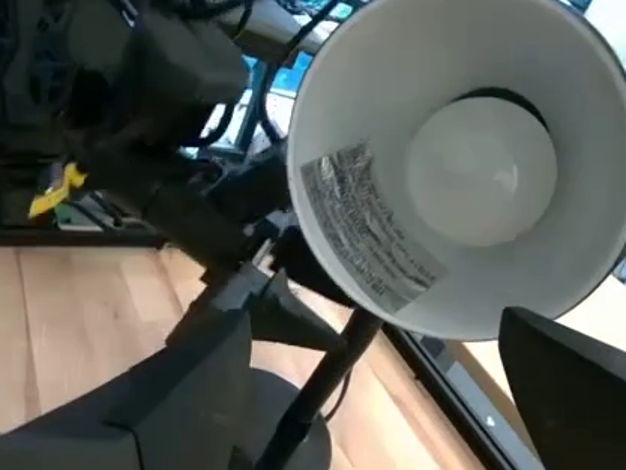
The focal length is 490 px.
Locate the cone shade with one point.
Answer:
(467, 152)

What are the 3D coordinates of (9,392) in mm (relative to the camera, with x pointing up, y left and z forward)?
(-111, 213, 347)

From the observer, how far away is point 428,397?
1.688 ft

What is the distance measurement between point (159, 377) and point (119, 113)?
0.778 feet

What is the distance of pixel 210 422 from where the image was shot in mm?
82

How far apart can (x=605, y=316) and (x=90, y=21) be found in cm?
99.0

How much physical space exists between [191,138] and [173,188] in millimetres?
34

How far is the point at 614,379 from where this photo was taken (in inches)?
2.67

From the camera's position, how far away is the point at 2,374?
355mm

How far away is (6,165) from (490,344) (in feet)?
1.97

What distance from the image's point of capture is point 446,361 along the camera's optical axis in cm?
56.4

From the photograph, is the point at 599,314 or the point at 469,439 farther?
the point at 599,314

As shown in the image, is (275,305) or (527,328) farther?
(275,305)

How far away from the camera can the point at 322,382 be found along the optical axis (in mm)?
349

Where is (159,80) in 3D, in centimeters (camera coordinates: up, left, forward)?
(7.8, 7.7, 25.0)

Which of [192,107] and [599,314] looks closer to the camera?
[192,107]

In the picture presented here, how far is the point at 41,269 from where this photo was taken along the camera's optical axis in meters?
0.45

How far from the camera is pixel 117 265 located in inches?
19.47
